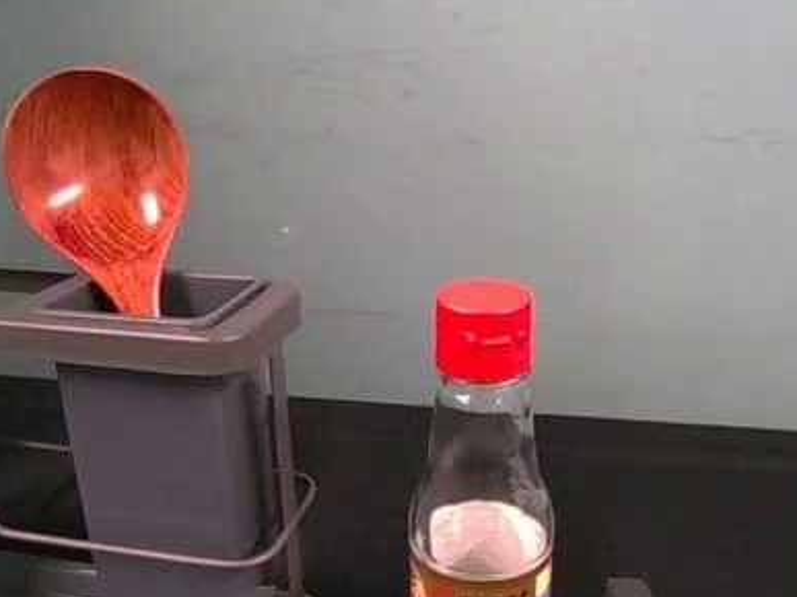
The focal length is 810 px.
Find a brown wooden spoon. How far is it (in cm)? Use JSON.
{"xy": [97, 178], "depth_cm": 28.4}
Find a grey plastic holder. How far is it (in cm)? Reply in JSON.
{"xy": [132, 342], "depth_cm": 24.2}
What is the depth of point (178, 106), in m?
0.824
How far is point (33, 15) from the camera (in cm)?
81.8
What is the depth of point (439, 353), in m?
0.239
